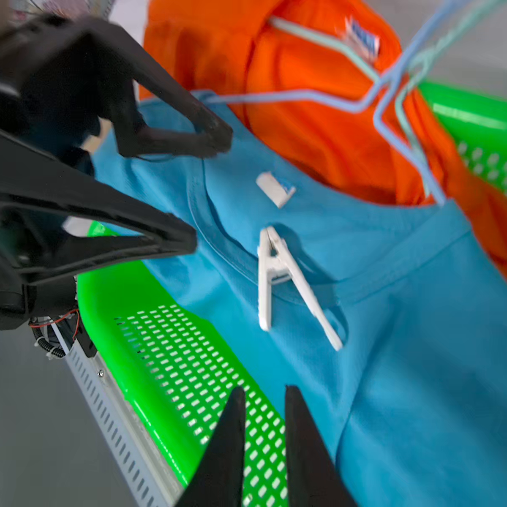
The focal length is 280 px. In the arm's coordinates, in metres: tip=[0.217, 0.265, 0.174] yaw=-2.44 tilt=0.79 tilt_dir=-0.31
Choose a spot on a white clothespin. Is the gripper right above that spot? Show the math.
White clothespin: at (265, 292)
Going straight down, the gripper lands at: (322, 366)
Offset right in the picture: about -0.029 m
Offset up in the picture: about 0.037 m
Picture right, in the arm's axes = (cos(yaw), sin(yaw)) = (cos(-2.44), sin(-2.44)) = (-0.764, -0.645)
Picture up, in the arm's axes = (-sin(yaw), cos(yaw)) = (0.645, -0.764)
Move = offset right * picture right + offset up * picture up = -0.029 * (-0.764, -0.645) + 0.037 * (0.645, -0.764) = (0.046, -0.010) m
Goal = tip + move = (0.217, 0.265) + (0.046, -0.010) = (0.263, 0.255) m
Length of the move = sqrt(0.046^2 + (-0.010)^2) = 0.047 m
Lined up (within 0.02 m)? 0.047 >= 0.02, so no
